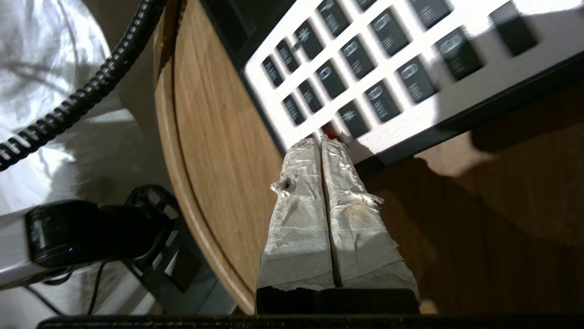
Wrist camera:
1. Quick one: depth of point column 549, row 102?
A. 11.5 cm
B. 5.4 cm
A. 11.5 cm
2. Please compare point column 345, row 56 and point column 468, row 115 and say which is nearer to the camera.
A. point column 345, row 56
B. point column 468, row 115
B. point column 468, row 115
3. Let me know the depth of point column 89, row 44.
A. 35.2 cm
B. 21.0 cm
A. 35.2 cm
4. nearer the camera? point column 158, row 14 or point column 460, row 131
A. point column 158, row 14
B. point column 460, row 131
B. point column 460, row 131
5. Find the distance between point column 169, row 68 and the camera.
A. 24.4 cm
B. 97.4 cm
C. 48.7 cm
A. 24.4 cm
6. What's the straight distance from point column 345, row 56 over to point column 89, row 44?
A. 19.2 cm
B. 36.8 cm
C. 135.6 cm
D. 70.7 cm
B. 36.8 cm
